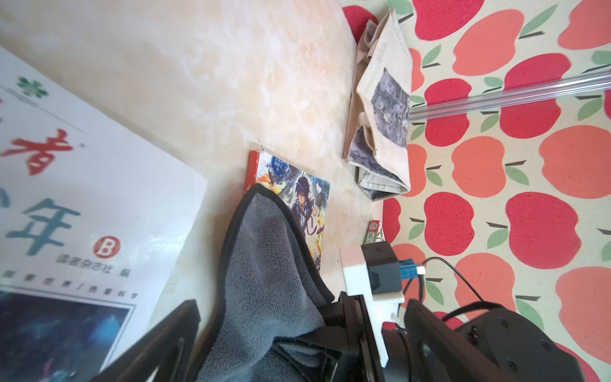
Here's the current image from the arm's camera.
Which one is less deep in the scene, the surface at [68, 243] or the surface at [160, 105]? The surface at [68, 243].
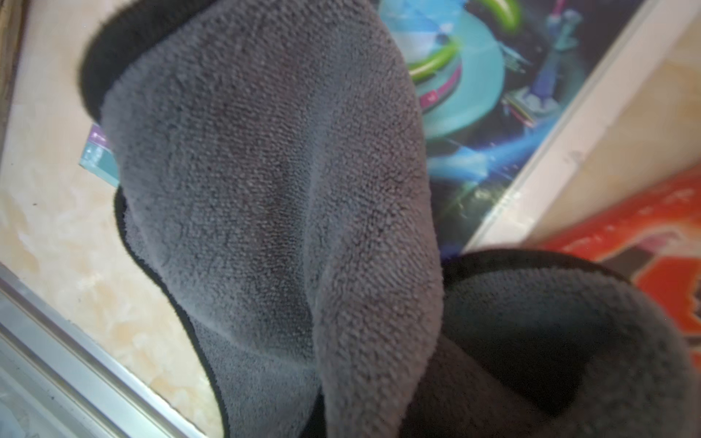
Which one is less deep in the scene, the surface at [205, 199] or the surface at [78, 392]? The surface at [205, 199].
